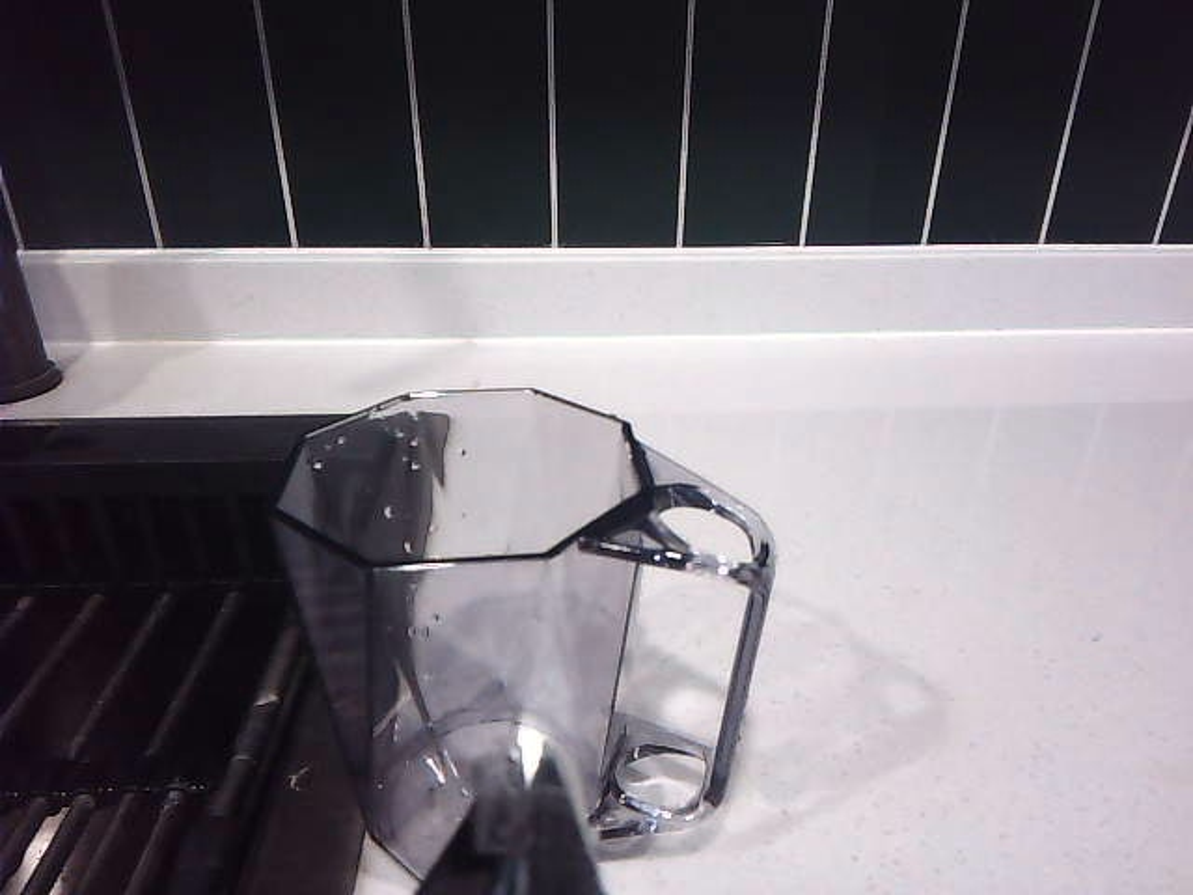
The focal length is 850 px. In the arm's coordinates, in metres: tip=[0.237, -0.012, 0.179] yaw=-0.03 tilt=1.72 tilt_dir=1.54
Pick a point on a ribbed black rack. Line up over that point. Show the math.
Ribbed black rack: pixel (129, 672)
Where the gripper would land: below the image
Gap right in the image ≈ -0.198 m
Gap up in the image ≈ 0.217 m
Image right, in the arm's axes = (cos(yaw), sin(yaw)) = (cos(-0.03), sin(-0.03)) = (1.000, -0.030)
Image up, in the arm's axes = (-sin(yaw), cos(yaw)) = (0.030, 1.000)
Move = gap right × image right + gap up × image up = -0.198 × (1.000, -0.030) + 0.217 × (0.030, 1.000) = (-0.191, 0.223) m
Target = tip + move = (0.237, -0.012) + (-0.191, 0.223) = (0.046, 0.211) m
Length of the move = √((-0.191)² + 0.223²) = 0.294 m
Lined up already (within 0.02 m)? 0.294 ≥ 0.02, so no
